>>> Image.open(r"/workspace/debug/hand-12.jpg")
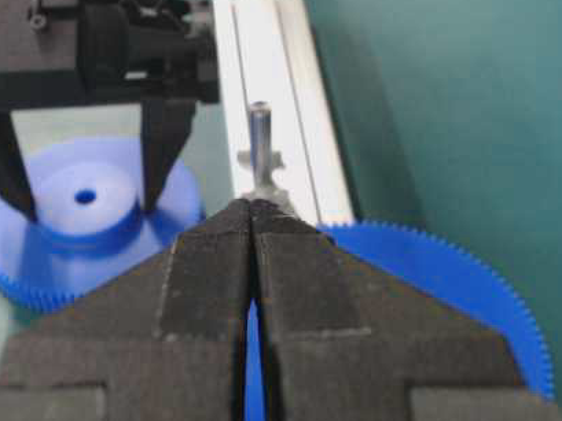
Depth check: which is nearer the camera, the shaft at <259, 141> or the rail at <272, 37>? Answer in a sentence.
Measured from the camera, the closer of the shaft at <259, 141> and the rail at <272, 37> is the shaft.
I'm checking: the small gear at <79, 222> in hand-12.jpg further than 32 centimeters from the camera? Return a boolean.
true
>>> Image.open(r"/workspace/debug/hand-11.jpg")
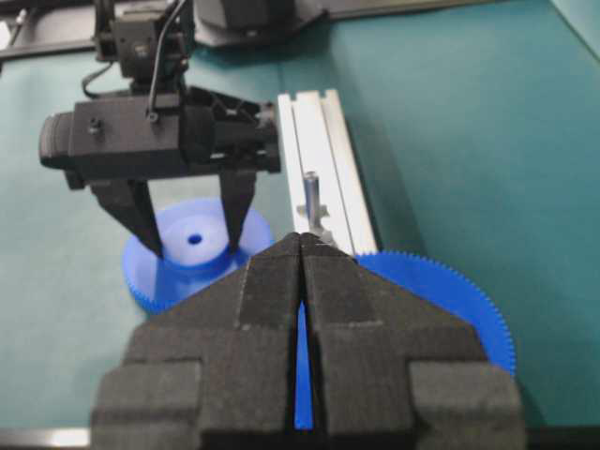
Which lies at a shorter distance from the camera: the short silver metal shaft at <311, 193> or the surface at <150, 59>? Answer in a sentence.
Comparing the short silver metal shaft at <311, 193> with the surface at <150, 59>, the nearer to the camera is the surface at <150, 59>.
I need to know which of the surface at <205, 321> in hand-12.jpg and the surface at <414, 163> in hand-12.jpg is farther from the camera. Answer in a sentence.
Comparing how far the surface at <205, 321> in hand-12.jpg and the surface at <414, 163> in hand-12.jpg are from the camera, the farther is the surface at <414, 163> in hand-12.jpg.
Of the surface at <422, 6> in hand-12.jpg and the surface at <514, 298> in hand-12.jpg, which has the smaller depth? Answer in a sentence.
From the camera's viewpoint, the closer of the surface at <422, 6> in hand-12.jpg and the surface at <514, 298> in hand-12.jpg is the surface at <514, 298> in hand-12.jpg.
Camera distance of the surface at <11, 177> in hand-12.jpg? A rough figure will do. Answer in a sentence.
From the look of it, the surface at <11, 177> in hand-12.jpg is 43 centimeters from the camera.
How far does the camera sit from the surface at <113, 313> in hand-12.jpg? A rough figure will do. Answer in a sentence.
From where the picture was taken, the surface at <113, 313> in hand-12.jpg is about 10 centimeters away.
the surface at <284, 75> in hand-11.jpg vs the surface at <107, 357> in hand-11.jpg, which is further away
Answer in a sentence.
From the camera's viewpoint, the farther of the surface at <284, 75> in hand-11.jpg and the surface at <107, 357> in hand-11.jpg is the surface at <284, 75> in hand-11.jpg.
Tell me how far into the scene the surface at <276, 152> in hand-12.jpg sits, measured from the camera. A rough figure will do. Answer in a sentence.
The distance between the lens and the surface at <276, 152> in hand-12.jpg is 52 centimeters.
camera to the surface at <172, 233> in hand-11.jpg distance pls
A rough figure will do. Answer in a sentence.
The surface at <172, 233> in hand-11.jpg has a depth from the camera of 50 centimeters.
